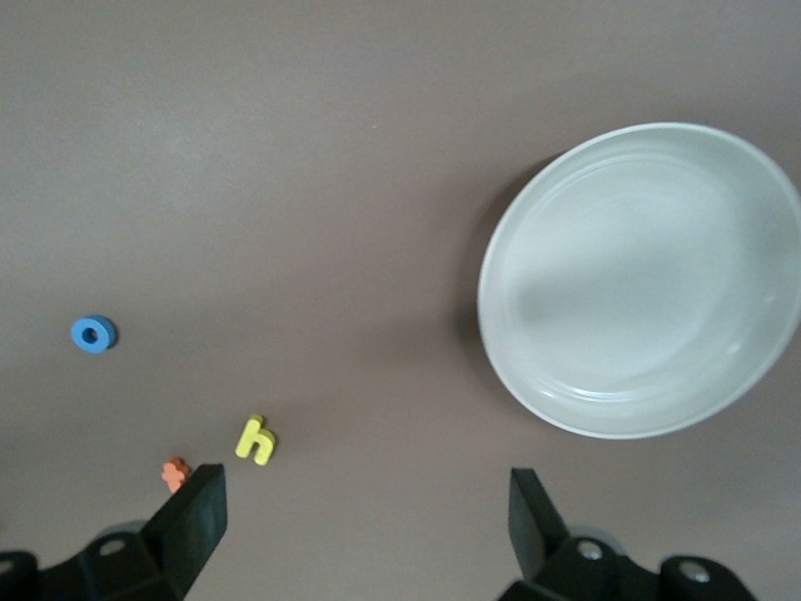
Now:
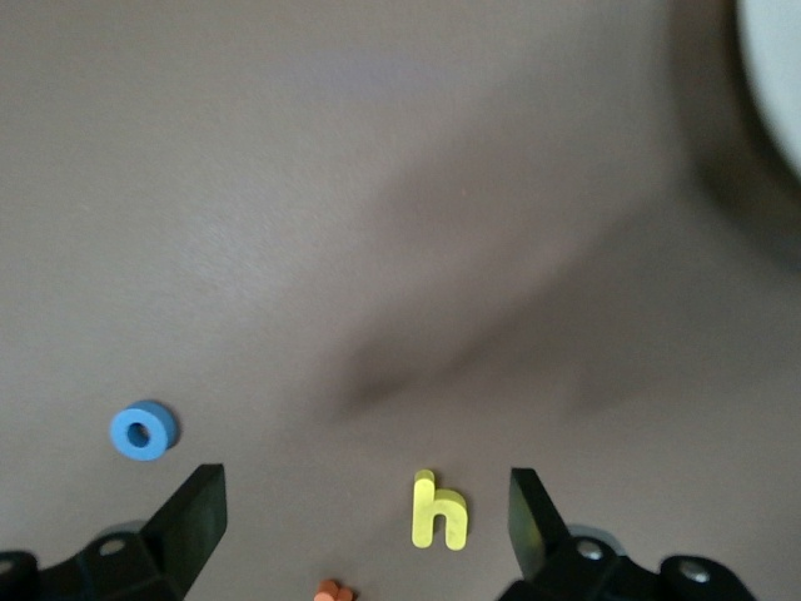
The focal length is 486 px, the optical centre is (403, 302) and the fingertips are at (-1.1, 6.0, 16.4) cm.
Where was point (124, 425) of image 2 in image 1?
[81, 327]
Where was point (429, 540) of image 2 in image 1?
[246, 454]
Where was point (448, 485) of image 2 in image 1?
[268, 426]
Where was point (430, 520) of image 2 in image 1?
[250, 443]
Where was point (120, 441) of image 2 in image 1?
[77, 337]
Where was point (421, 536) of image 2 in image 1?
[241, 450]
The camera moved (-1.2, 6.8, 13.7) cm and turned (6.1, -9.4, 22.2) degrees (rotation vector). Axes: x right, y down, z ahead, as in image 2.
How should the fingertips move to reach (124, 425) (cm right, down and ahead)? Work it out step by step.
In image 1: (81, 327)
Lens distortion: small
With the camera's turn undone = (81, 327) rotated by (-6.1, 9.4, -22.2) degrees = (218, 472)
Parallax in x = 218 - 124 = 94 px
Pixels from centre = 218 - 403 = -185 px
Depth = (focal length * move right - pixels from centre * move ahead) / parallax = (486 * (-1.2) - (-185) * 13.7) / 94 = (-583.2 - (-2534.5)) / 94 = 1951.3 / 94 = 20.8 cm
Right of the camera = (x - centre x) * depth / focal length = (124 - 403) * 20.8 / 486 = -11.9 cm
Down from the camera = (y - centre y) * depth / focal length = (425 - 302) * 20.8 / 486 = 5.3 cm
Offset = (right, down, depth) - fingertips = (-11.9, 5.3, 20.8) - (-1.1, 6.0, 16.4) = (-10.8, -0.7, 4.4) cm
Between the fingers? no
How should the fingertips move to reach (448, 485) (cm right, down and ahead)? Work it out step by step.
In image 1: (268, 426)
Lens distortion: small
With the camera's turn undone = (268, 426) rotated by (-6.1, 9.4, -22.2) degrees = (413, 506)
Parallax in x = 413 - 448 = -35 px
Pixels from centre = 413 - 403 = 10 px
Depth = (focal length * move right - pixels from centre * move ahead) / parallax = (486 * (-1.2) - 10 * 13.7) / (-35) = (-583.2 - 137) / (-35) = -720.2 / (-35) = 20.6 cm
Right of the camera = (x - centre x) * depth / focal length = (448 - 403) * 20.6 / 486 = 1.9 cm
Down from the camera = (y - centre y) * depth / focal length = (485 - 302) * 20.6 / 486 = 7.8 cm
Offset = (right, down, depth) - fingertips = (1.9, 7.8, 20.6) - (-1.1, 6.0, 16.4) = (3.0, 1.8, 4.2) cm
Between the fingers? no
